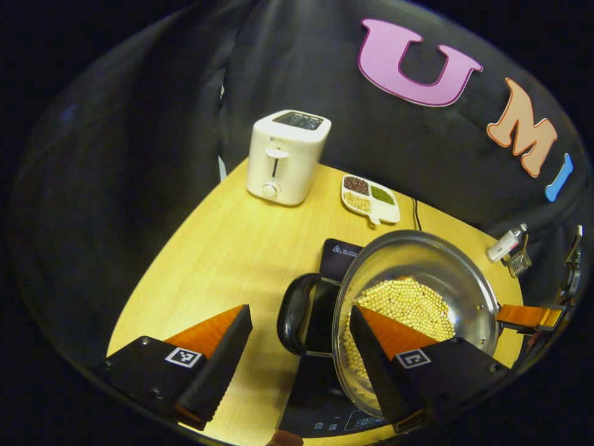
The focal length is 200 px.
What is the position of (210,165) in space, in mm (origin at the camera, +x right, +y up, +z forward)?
(-282, 212, 578)

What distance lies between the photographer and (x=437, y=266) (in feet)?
0.724

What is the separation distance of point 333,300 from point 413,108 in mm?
498

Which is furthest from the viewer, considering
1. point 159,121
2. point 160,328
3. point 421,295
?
point 159,121

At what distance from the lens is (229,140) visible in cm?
52.8

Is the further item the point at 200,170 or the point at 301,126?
the point at 200,170

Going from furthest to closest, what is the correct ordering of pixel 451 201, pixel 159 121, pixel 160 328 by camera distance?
pixel 451 201 > pixel 159 121 > pixel 160 328

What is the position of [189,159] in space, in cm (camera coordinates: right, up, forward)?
(-31.4, 21.0, 48.7)

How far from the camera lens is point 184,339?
0.258 feet

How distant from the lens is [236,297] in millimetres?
235

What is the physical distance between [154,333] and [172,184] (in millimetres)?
455

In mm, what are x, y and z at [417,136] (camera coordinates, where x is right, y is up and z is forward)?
(304, 252, 391)

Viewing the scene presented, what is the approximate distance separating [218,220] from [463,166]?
0.630 m

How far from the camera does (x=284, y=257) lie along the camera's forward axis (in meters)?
0.299

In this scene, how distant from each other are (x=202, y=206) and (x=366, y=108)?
1.466ft

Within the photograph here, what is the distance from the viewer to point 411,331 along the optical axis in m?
0.088

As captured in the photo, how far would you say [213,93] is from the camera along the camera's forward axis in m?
0.393

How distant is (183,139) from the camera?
42.1 cm

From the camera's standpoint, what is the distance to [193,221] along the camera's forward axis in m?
0.305

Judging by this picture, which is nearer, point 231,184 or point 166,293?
point 166,293

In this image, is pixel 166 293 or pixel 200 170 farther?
pixel 200 170

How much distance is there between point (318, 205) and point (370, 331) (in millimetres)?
331

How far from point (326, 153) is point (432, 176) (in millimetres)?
316
